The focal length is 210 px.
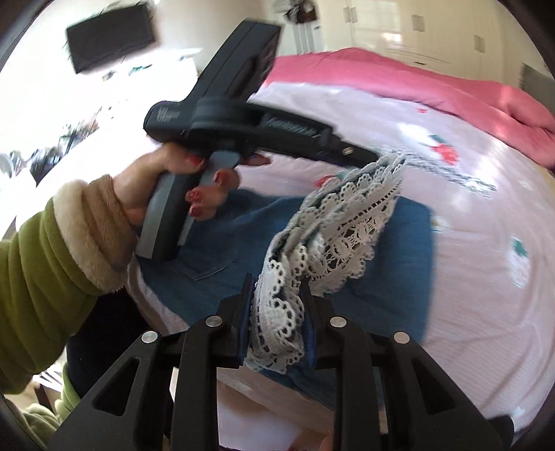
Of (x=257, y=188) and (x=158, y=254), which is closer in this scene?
(x=158, y=254)

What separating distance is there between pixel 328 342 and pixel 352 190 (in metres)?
0.092

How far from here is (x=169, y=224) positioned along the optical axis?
0.156 metres

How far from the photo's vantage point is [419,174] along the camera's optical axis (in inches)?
11.23

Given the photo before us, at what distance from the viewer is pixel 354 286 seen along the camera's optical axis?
0.179 meters

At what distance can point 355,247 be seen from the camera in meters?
0.129

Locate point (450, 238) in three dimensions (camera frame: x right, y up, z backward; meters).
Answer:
(0.215, -0.012, -0.196)

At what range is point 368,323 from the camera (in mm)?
157

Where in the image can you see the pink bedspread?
[467,215]

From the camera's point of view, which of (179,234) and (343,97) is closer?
(179,234)

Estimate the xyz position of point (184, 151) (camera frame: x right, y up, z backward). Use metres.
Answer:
(-0.063, 0.054, -0.132)

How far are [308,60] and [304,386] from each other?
1.063m

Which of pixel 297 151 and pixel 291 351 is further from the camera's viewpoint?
pixel 297 151

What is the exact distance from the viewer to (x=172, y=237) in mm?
161

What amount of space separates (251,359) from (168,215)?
121mm

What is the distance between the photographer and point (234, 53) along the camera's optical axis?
4.13 inches

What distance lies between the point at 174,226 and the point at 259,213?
10.9 centimetres

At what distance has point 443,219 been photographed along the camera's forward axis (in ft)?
0.715
